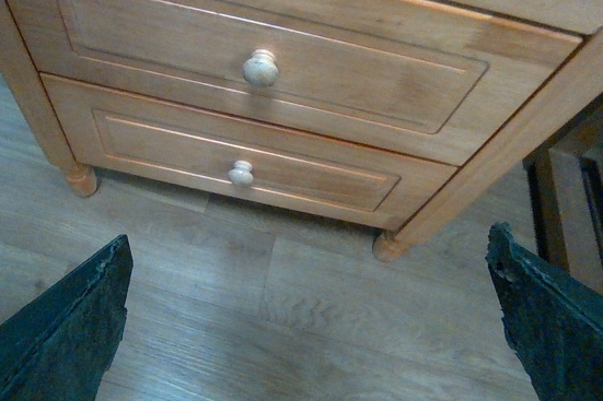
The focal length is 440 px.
Prompt: How much approach distance remains between the fingertips and the close drawer located at (151, 138) in centimeters?
Response: 29.5 centimeters

Prompt: Operator check: the close drawer located at (151, 138) left or right of TCP?
Response: left

